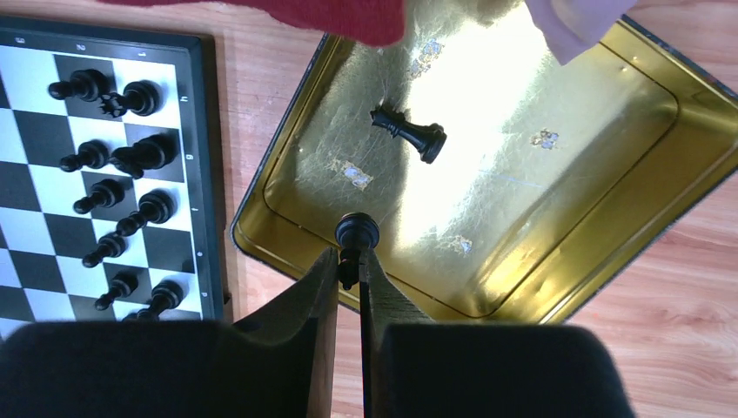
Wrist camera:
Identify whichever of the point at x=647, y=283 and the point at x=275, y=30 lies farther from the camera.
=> The point at x=647, y=283.
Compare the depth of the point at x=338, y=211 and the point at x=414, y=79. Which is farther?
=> The point at x=338, y=211.
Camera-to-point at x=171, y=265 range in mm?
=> Approximately 239 millimetres.
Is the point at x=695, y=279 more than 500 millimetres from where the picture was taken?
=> No.
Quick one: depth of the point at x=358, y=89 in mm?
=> Approximately 197 millimetres.
